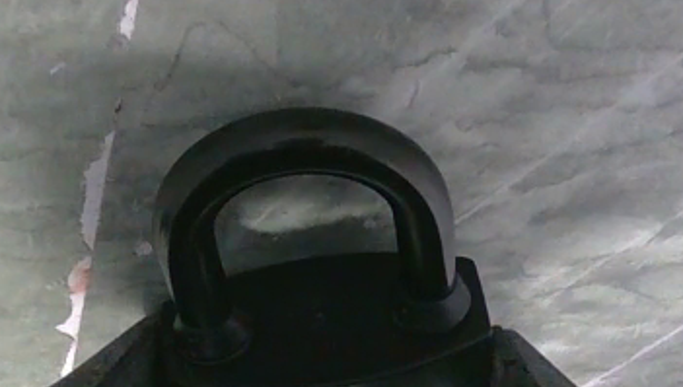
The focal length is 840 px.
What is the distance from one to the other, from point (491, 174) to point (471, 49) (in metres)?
0.027

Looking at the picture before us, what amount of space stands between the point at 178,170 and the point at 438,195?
0.120 feet

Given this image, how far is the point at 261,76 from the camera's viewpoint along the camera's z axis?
110 millimetres

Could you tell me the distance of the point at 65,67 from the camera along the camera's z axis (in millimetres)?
104

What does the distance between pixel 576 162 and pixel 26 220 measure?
0.085m

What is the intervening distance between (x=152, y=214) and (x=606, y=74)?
0.069 meters

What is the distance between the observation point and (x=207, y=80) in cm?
10.9

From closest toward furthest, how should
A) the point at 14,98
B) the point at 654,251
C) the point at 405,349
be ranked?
1. the point at 14,98
2. the point at 405,349
3. the point at 654,251

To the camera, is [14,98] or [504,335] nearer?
[14,98]

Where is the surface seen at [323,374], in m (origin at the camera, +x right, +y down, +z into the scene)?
(-0.003, 0.027, 0.126)

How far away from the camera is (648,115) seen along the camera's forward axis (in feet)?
0.420

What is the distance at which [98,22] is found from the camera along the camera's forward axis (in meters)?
0.100

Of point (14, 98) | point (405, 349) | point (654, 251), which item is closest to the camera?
point (14, 98)

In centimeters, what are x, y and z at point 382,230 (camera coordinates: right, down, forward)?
(0.7, 0.6, 13.9)

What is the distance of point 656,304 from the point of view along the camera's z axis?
0.174 metres

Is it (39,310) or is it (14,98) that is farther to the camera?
(39,310)

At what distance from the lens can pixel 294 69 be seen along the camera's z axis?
0.110 metres

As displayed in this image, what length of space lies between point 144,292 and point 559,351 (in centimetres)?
9.3

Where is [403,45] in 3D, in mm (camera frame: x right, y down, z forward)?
(8, -19, 110)

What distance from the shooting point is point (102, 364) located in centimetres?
11.8

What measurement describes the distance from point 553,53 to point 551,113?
0.46 inches

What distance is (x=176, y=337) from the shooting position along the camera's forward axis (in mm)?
130

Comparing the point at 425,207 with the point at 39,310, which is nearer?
the point at 425,207
